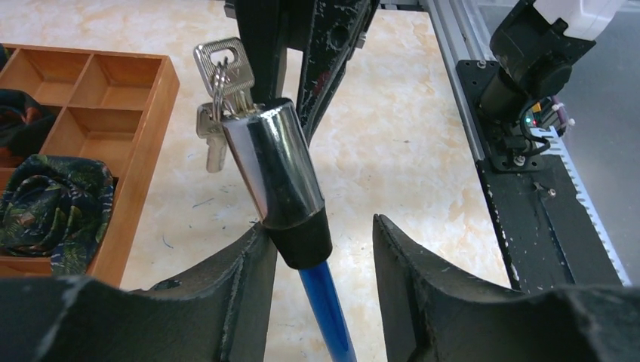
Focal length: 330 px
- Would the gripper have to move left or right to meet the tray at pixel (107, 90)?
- My answer: left.
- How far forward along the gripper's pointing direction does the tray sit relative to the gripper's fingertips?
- Roughly 0.279 m ahead of the tips.
